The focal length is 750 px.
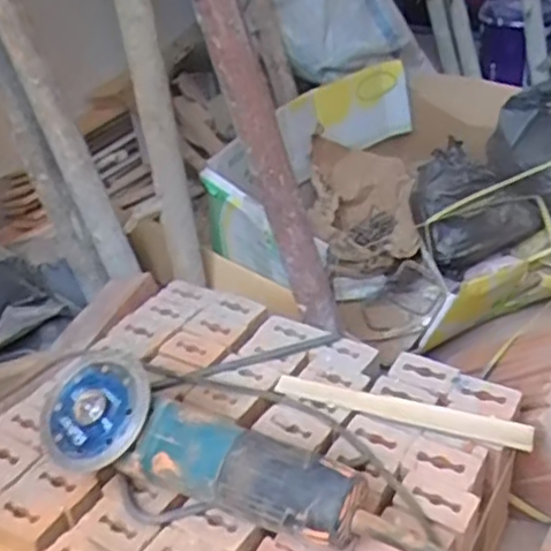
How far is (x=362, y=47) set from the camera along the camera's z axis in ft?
4.329

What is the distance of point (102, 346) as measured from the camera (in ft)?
2.573

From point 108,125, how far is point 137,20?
68.9 centimetres

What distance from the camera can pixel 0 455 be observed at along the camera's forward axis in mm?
689

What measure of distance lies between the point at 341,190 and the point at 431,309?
283mm

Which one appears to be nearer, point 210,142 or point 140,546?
point 140,546

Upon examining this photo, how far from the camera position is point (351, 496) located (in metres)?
0.528

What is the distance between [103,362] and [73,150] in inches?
15.56

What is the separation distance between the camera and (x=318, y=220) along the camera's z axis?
1270mm

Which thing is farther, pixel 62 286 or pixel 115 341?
pixel 62 286

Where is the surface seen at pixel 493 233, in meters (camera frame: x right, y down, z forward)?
(0.351, -0.068, 1.190)

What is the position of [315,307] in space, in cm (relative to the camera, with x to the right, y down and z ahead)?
(4.3, 3.4, 81.3)

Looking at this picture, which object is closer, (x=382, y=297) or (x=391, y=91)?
(x=382, y=297)

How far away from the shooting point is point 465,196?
118.0cm

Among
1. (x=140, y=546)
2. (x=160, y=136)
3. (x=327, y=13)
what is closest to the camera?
(x=140, y=546)

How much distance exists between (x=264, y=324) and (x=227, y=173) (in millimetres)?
365

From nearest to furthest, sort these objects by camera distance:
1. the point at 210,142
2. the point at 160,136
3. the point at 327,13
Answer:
1. the point at 160,136
2. the point at 327,13
3. the point at 210,142

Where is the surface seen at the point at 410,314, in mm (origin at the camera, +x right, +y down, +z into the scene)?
(211, 60, 1162)

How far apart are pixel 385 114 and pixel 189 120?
0.369 meters

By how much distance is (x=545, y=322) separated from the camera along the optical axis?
1.068 metres

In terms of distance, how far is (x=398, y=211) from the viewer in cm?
132.1

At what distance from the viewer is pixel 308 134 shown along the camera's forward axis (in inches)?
50.28

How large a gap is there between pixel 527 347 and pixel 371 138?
0.715 m
